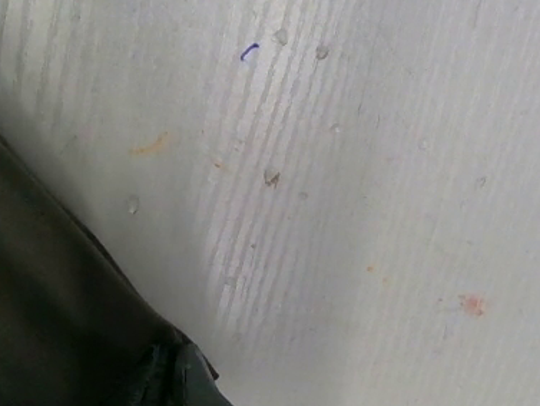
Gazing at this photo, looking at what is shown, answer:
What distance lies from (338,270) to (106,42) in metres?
0.083

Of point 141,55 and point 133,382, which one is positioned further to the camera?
point 141,55

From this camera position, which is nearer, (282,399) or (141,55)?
(141,55)

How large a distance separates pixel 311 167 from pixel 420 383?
7.6 cm

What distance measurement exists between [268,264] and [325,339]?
0.029 m

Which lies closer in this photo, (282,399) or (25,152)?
(25,152)

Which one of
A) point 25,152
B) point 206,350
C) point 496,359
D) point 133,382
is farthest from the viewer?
point 496,359

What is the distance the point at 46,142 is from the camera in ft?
0.427

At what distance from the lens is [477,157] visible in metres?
0.156

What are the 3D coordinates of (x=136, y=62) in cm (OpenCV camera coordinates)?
(-3.1, -3.3, 13.1)

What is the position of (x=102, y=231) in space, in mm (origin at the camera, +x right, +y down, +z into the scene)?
(-42, 7, 138)

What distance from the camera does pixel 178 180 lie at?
0.140 meters

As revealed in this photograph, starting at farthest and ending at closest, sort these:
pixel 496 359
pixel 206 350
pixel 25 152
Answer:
1. pixel 496 359
2. pixel 206 350
3. pixel 25 152

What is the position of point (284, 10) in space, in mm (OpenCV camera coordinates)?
(3, -45, 137)

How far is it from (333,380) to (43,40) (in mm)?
119

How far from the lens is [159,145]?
0.137 m

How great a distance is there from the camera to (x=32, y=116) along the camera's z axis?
128mm

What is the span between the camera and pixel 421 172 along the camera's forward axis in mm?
154

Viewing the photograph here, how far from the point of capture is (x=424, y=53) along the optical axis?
147 mm

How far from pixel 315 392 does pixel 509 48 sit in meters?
0.105

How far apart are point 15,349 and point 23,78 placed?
69 millimetres

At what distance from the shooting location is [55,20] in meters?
0.125

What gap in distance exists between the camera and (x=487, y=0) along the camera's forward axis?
0.484 feet
